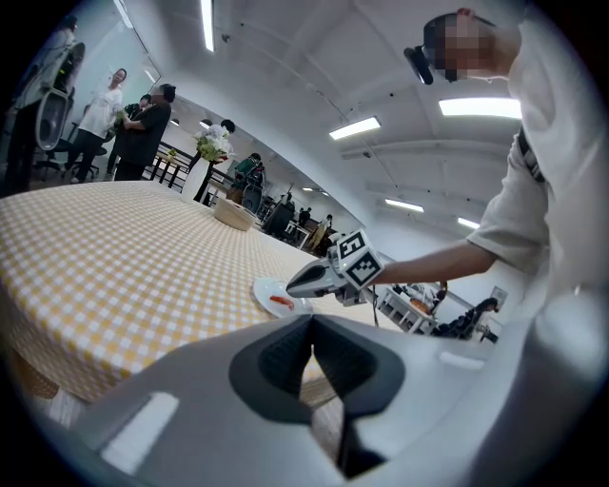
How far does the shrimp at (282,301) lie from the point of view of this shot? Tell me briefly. The depth of the shrimp at (282,301) is 29.8 cm.
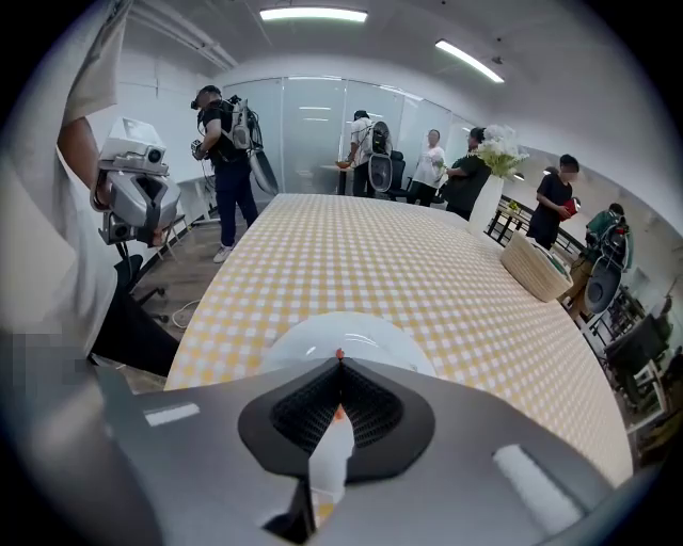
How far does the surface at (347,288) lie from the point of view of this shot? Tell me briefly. The depth of the surface at (347,288) is 20.9 cm.
